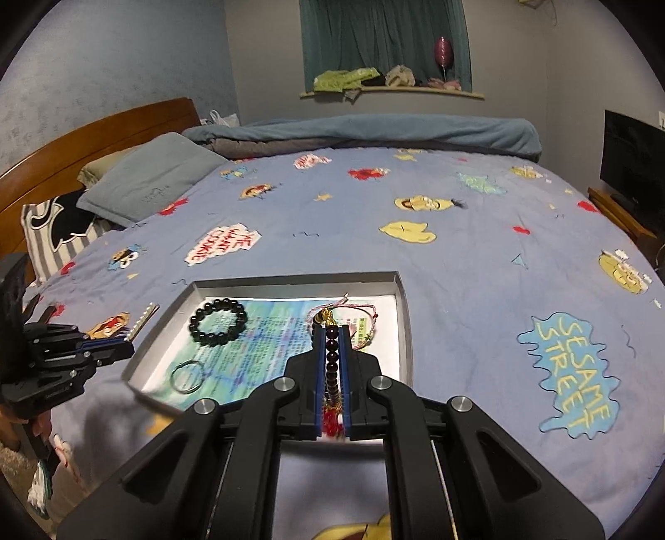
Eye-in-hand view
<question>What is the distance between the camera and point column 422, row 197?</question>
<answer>54.1 cm</answer>
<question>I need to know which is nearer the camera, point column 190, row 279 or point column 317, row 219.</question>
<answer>point column 190, row 279</answer>
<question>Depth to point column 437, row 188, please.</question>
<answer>58.3 cm</answer>
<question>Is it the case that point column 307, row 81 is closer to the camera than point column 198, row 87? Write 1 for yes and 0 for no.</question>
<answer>0</answer>
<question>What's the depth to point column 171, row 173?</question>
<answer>88.4 cm</answer>
